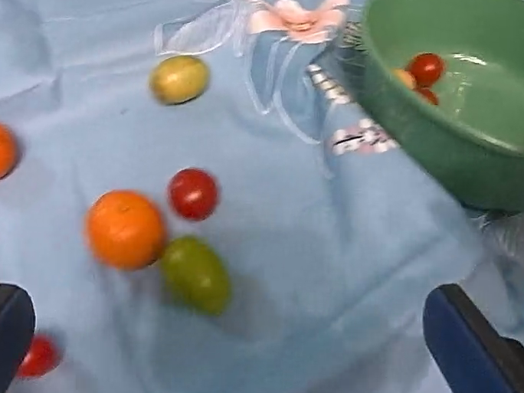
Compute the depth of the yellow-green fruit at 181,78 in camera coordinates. 13.5 inches
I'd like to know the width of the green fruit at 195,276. 1.8 inches
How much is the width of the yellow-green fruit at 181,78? 1.9 inches
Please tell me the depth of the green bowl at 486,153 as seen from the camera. 9.2 inches
